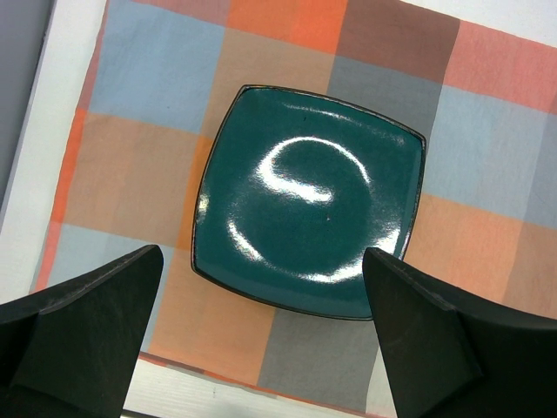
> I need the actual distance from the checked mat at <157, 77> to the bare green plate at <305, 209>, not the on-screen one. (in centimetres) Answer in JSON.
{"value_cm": 17.8}
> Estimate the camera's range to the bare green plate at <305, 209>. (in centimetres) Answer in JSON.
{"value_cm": 29.1}
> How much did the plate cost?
I can't tell its price from the photo.
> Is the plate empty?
Yes, it's empty.
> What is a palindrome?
It's a word or phrase that reads the same forwards and backwards, such as "level".
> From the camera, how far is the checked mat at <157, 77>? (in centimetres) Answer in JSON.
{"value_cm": 30.5}
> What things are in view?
A shiny dark green plate, a multicoloured checked cloth, a white surface beneath it, a grey area at the left edge and two black gripper fingers.
